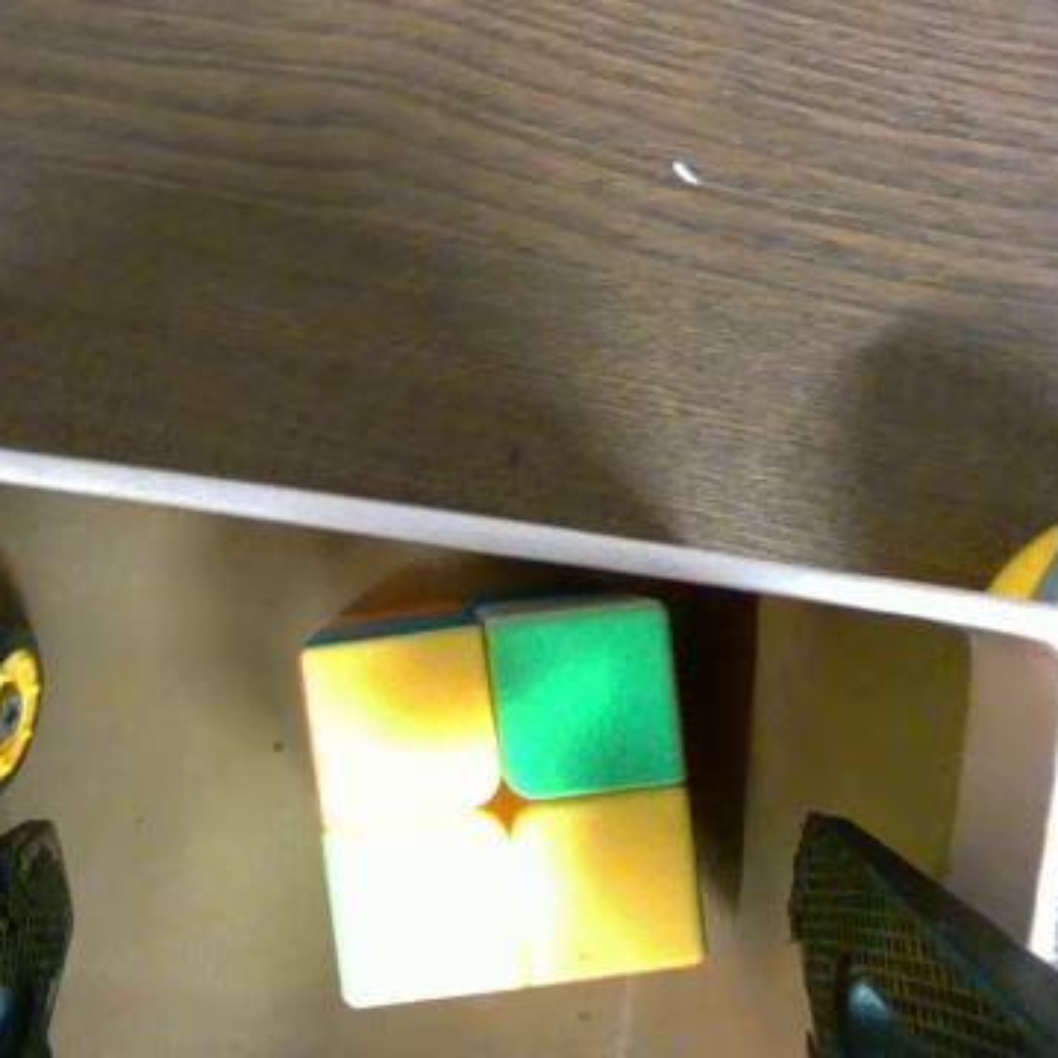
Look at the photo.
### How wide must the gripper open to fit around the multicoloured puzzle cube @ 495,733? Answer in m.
Looks like 0.049 m.

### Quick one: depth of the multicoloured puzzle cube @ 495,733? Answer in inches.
5.1 in from the camera.

